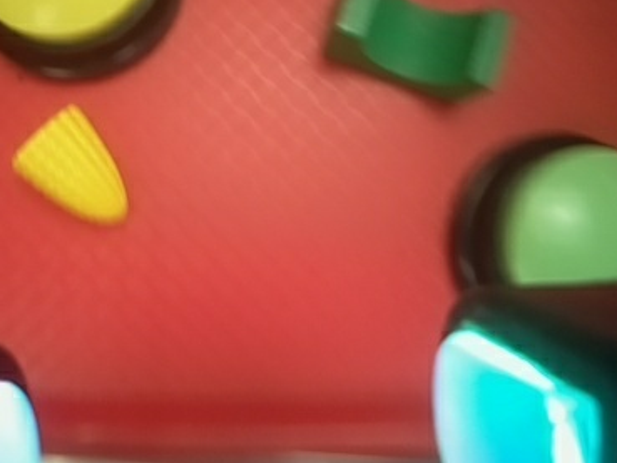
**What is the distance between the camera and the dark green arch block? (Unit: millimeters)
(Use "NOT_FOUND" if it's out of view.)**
About 208 mm

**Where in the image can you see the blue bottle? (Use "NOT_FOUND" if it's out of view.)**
NOT_FOUND

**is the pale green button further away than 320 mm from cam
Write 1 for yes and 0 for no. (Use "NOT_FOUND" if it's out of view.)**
0

